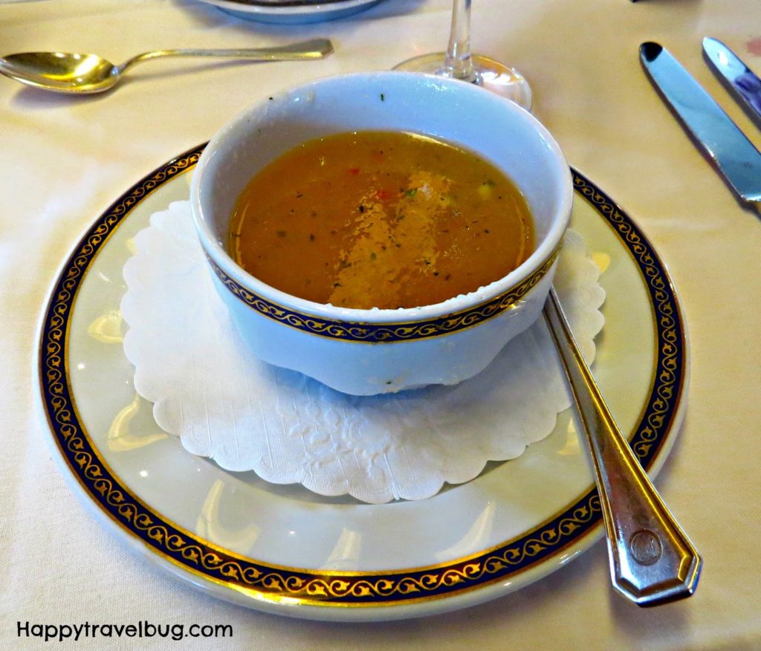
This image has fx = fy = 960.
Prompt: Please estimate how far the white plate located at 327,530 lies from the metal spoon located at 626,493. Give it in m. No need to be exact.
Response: 0.09 m

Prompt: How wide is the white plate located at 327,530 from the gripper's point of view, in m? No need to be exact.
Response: 0.18 m

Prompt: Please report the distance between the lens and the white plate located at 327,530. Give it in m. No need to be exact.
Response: 0.27 m

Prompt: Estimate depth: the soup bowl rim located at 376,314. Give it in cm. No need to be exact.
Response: 26 cm

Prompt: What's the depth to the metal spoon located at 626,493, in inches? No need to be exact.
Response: 11 in

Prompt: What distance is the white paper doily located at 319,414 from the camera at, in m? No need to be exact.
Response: 0.30 m

